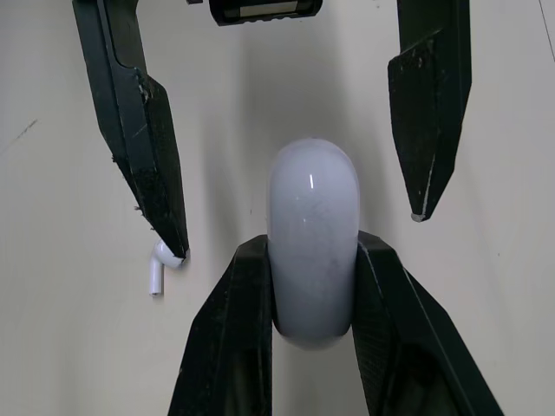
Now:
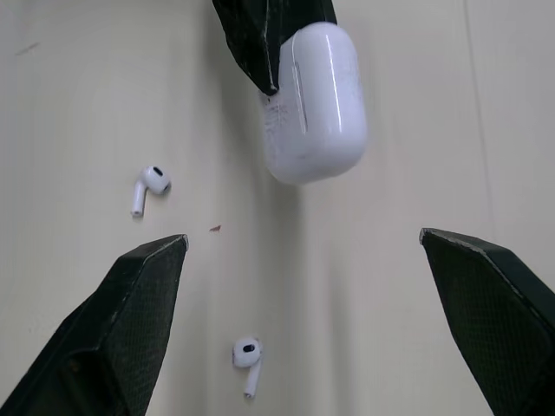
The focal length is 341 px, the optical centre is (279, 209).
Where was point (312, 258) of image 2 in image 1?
hidden
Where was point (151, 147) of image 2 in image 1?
hidden
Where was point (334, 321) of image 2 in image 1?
hidden
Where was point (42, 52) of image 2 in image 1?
[43, 134]
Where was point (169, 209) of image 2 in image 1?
[190, 282]
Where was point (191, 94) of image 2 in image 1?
[198, 149]
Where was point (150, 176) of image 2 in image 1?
[163, 251]
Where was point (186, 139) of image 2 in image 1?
[199, 201]
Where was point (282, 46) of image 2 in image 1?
moved
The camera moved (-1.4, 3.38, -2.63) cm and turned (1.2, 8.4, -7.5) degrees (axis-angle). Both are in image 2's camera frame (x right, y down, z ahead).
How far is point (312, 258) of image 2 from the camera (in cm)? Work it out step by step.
Match in image 1: hidden, so can't triangulate
Estimated depth ~ 21.3 cm
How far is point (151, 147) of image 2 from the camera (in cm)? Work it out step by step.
Match in image 1: hidden, so can't triangulate
Estimated depth ~ 19.9 cm
